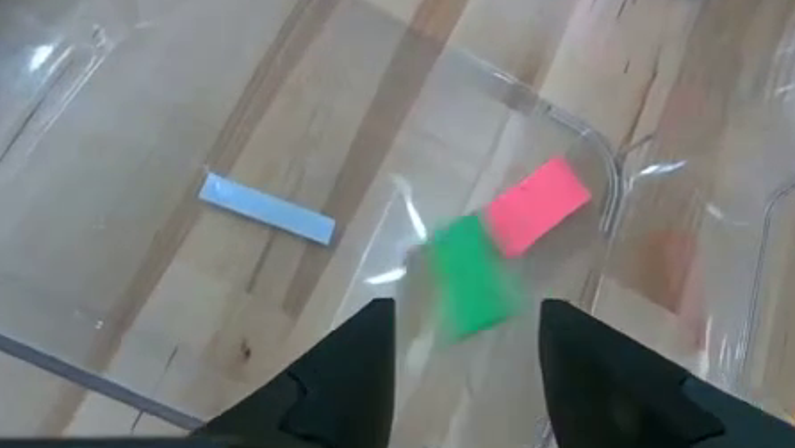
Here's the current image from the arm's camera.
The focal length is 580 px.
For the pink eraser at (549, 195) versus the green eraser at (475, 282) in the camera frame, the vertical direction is up.
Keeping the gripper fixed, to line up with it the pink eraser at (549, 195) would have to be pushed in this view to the left.
